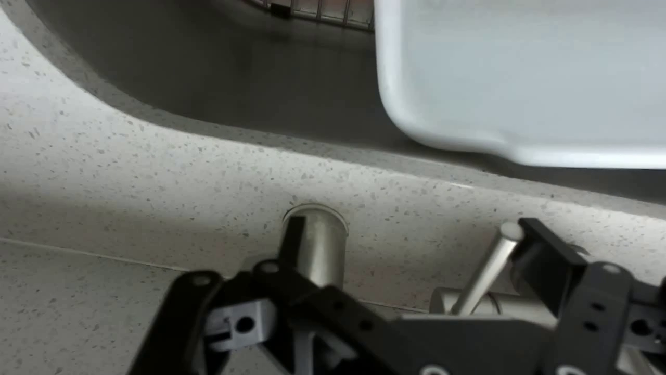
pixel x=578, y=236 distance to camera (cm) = 24.6
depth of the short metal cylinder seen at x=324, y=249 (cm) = 22.7
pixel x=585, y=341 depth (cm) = 7.8
